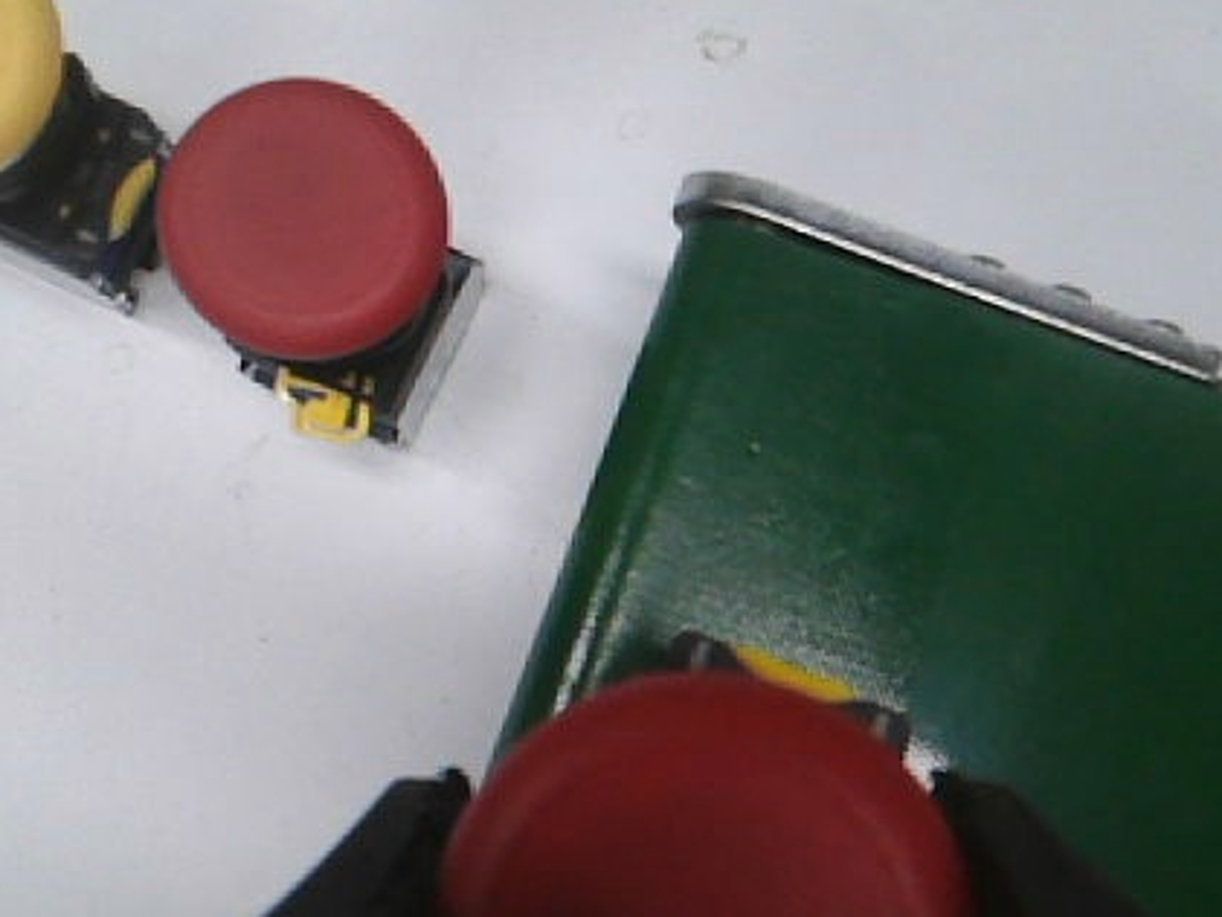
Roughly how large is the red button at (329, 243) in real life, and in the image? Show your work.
Real size: about 3.8 cm
Edge pixels: (203, 118), (409, 323)
Size in pixels = sqrt((409 - 203)^2 + (323 - 118)^2) = 291 px
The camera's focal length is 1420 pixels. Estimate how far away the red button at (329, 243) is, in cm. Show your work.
Depth = focal length * real size / size in pixels = 1420 * 3.8 / 291 = 18.5 cm
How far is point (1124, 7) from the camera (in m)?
0.285
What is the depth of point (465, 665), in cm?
26.2
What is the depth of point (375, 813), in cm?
11.6
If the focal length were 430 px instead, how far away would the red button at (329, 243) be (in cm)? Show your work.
Depth = focal length * real size / size in pixels = 430 * 3.8 / 291 = 5.6 cm
